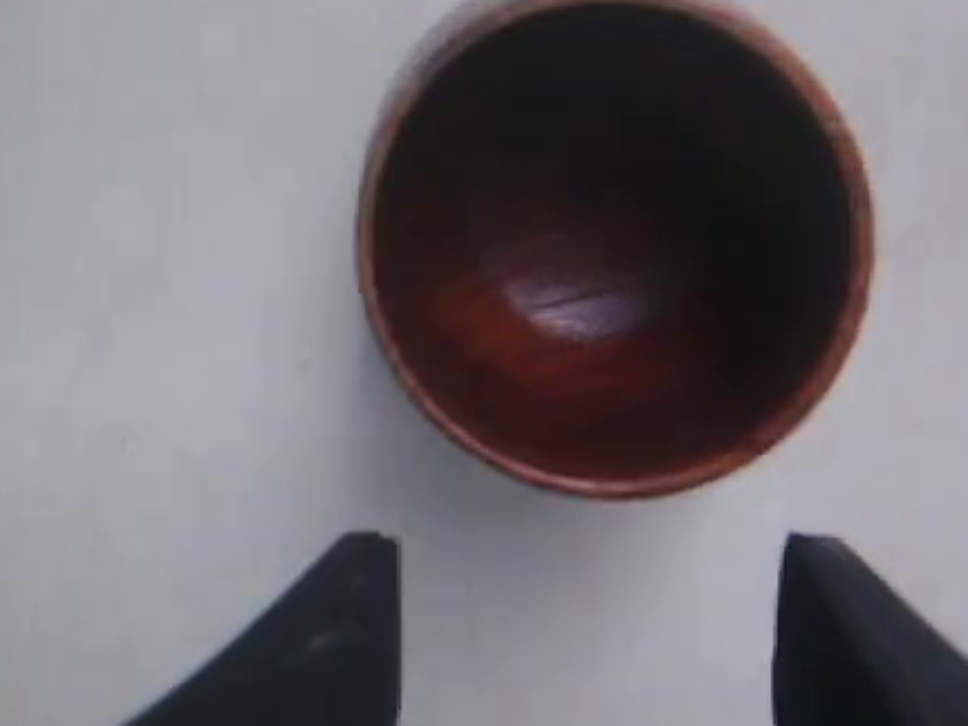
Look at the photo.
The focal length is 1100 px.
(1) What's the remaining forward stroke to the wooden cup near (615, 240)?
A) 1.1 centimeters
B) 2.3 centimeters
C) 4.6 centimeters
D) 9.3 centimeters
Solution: D)
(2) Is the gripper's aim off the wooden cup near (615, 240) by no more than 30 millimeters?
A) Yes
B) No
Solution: A)
